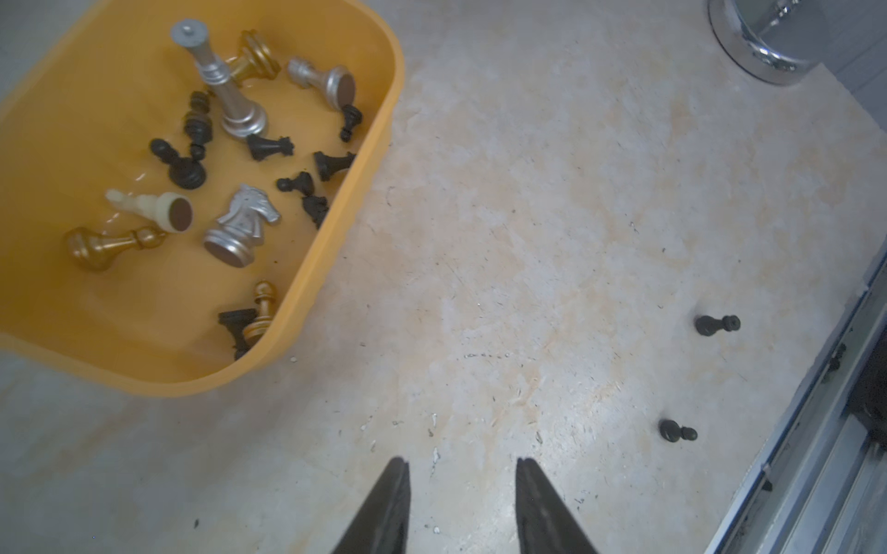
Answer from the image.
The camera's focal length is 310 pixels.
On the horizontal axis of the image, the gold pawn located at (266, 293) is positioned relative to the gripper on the left.
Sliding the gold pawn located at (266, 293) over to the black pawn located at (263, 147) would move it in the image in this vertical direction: up.
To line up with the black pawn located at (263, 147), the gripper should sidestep left.
